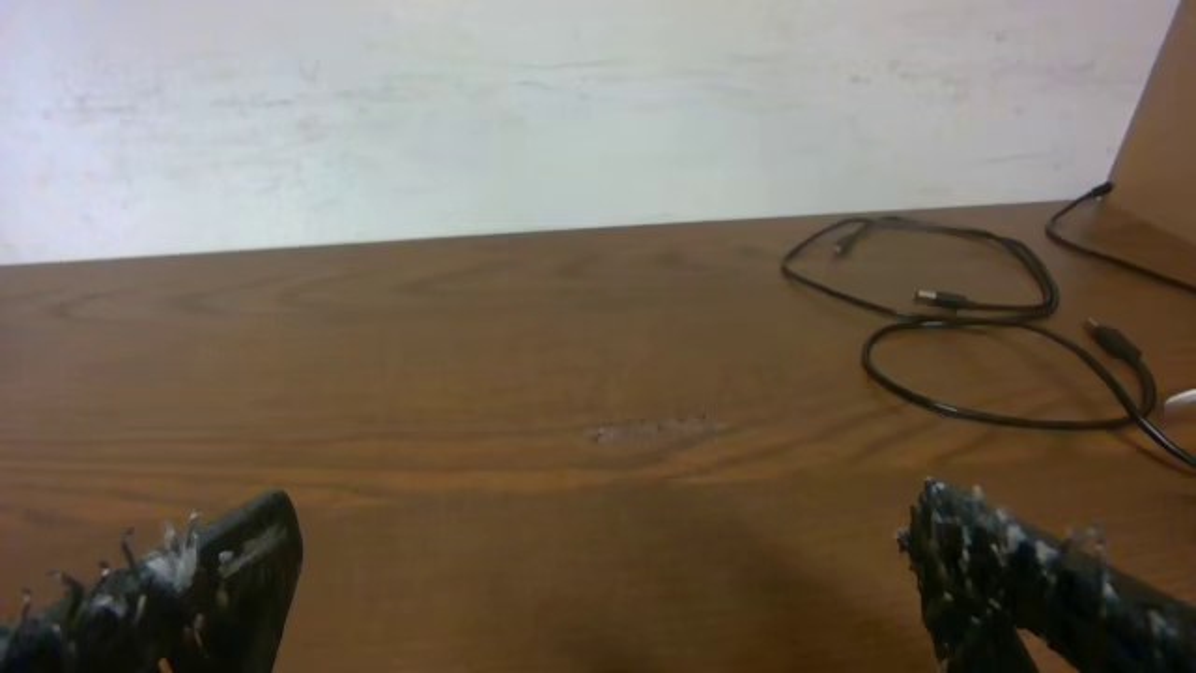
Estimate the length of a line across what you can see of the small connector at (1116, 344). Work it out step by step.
Physical size ~ 4.2 cm
Endpoints: (1089, 317), (1133, 361)
Apparent size = sqrt((1133 - 1089)**2 + (361 - 317)**2) = 62 px
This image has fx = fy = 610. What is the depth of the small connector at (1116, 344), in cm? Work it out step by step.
Distance from the camera = focal length * physical size / apparent size = 610 * 4.2 / 62 = 41.3 cm
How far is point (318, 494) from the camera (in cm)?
32.9
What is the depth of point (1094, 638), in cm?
6.1
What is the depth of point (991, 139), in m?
0.59
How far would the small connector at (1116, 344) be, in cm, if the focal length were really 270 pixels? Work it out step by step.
Distance from the camera = focal length * physical size / apparent size = 270 * 4.2 / 62 = 18.3 cm
